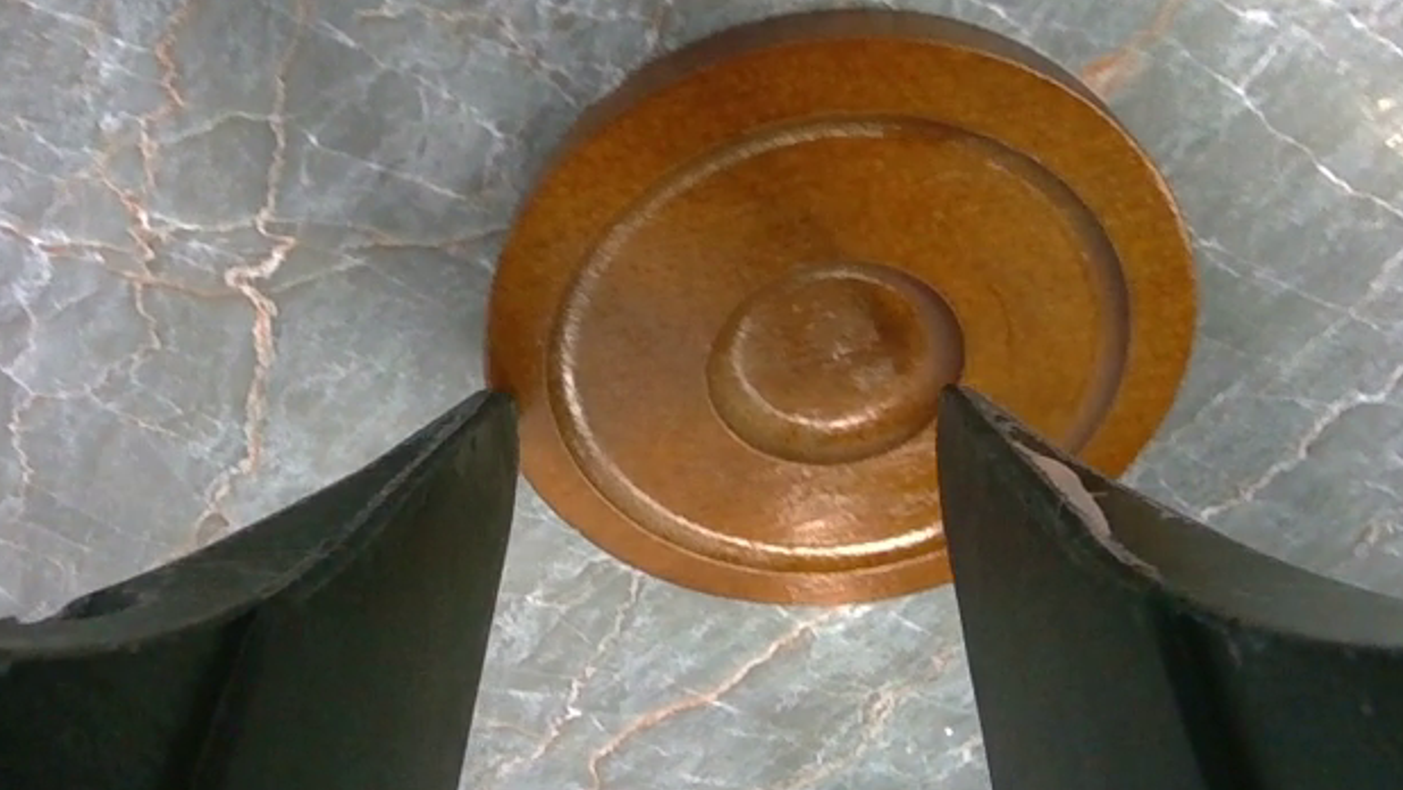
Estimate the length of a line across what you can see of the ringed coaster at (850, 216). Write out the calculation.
Physical size: about 10.6 cm
Edge pixels: (536, 486), (1115, 124)
Size in the image = sqrt((1115 - 536)^2 + (486 - 124)^2) = 683 px
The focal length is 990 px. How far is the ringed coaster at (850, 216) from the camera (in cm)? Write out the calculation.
Depth = focal length * physical size / size in the image = 990 * 10.6 / 683 = 15.4 cm
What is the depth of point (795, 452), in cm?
16.4
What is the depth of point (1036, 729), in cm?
9.9
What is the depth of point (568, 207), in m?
0.136
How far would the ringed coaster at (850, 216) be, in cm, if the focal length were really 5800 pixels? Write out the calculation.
Depth = focal length * physical size / size in the image = 5800 * 10.6 / 683 = 90.0 cm
